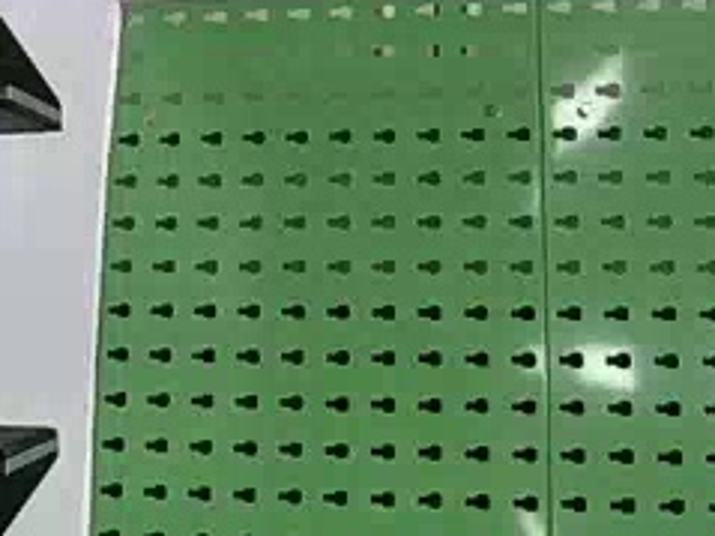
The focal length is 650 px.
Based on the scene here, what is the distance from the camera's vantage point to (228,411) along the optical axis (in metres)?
0.703

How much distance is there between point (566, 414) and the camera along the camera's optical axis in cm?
68.9

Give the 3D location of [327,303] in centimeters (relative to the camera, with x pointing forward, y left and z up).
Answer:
(71.5, 3.4, -4.0)

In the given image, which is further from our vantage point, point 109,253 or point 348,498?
point 109,253

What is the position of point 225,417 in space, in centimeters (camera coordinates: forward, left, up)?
(70.3, 14.5, -16.5)

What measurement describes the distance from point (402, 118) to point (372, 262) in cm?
16.9

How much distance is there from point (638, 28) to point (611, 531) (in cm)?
55.1

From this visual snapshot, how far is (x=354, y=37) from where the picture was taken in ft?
2.481

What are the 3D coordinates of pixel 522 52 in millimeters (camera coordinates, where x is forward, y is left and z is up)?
(745, -187, 245)

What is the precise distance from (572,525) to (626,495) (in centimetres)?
6.4

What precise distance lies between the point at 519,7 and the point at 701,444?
1.702 feet

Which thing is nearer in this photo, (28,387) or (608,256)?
(28,387)

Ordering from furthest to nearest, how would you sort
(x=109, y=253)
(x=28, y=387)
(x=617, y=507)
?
(x=109, y=253)
(x=617, y=507)
(x=28, y=387)

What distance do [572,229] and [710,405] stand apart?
0.232 meters

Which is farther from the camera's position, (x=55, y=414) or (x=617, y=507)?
(x=617, y=507)

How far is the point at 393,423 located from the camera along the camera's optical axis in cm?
69.5

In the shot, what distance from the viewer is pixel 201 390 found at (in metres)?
0.707

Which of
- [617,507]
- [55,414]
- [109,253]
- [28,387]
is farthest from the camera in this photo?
[109,253]

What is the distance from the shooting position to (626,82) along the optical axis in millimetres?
734

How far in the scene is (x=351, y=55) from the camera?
753 millimetres

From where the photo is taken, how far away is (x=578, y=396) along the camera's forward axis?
2.268 ft

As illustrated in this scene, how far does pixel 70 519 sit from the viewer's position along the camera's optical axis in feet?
2.173

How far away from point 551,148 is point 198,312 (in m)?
0.438
